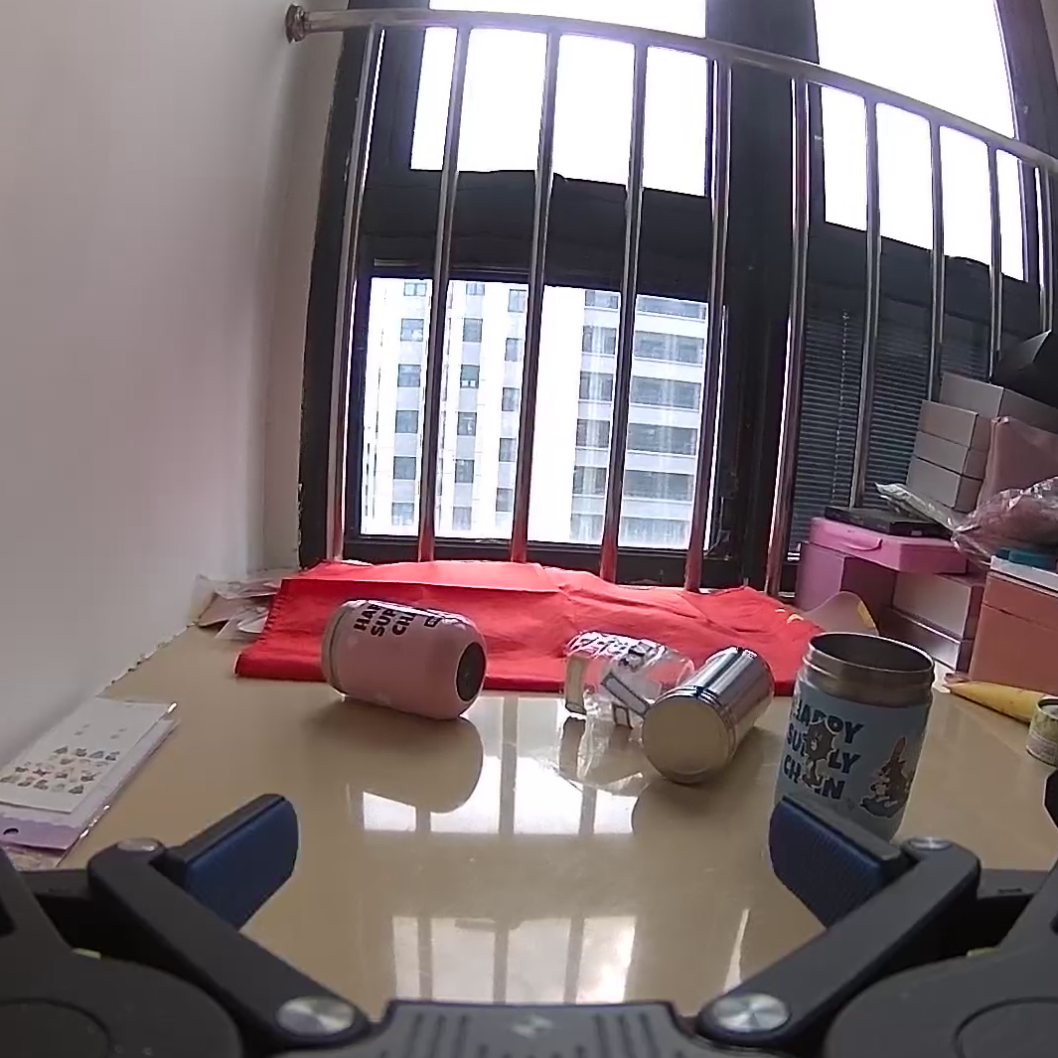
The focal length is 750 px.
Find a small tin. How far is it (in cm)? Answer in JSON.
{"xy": [701, 718], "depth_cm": 46.0}
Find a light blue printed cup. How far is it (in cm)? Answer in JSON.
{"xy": [862, 691], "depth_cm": 35.4}
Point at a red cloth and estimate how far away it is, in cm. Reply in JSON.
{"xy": [526, 611], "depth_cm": 77.5}
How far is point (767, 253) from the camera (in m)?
1.000
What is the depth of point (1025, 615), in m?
0.632
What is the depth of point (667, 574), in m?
1.115
